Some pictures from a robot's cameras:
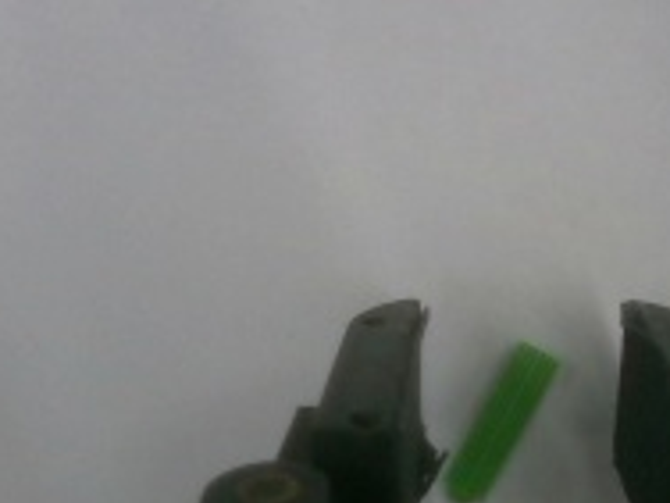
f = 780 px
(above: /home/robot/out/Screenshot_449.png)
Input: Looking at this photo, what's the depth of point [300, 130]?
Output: 0.126 meters.
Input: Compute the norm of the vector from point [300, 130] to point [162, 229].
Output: 0.027 meters.
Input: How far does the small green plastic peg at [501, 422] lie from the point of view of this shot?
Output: 0.111 meters.
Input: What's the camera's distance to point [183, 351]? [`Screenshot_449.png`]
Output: 0.125 meters.
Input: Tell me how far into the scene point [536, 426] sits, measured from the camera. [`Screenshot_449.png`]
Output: 0.112 meters.
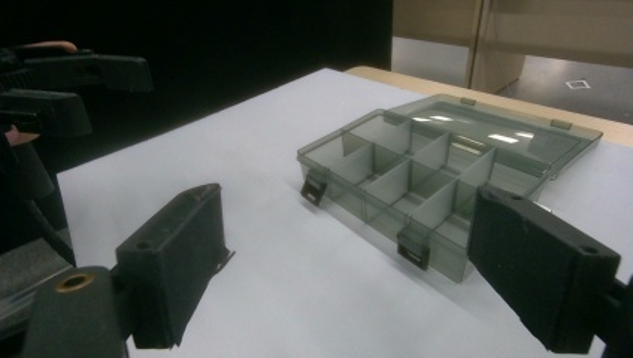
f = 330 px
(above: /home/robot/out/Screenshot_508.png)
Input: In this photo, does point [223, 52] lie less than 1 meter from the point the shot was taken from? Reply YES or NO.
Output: YES.
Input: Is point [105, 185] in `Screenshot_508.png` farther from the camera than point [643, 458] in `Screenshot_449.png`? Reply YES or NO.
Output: YES.
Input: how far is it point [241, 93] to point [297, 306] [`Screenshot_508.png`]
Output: 0.630 meters.
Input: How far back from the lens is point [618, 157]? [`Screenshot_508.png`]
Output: 0.326 meters.
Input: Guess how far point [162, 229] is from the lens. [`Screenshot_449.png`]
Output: 0.128 meters.
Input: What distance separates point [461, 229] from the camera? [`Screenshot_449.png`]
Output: 0.119 meters.
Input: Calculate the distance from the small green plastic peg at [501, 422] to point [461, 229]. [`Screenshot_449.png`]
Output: 0.030 meters.
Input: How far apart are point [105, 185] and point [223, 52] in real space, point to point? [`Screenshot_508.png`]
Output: 0.417 meters.
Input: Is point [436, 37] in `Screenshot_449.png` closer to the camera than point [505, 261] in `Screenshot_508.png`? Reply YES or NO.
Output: NO.
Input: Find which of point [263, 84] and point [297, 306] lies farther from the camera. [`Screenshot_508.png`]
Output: Point [263, 84].
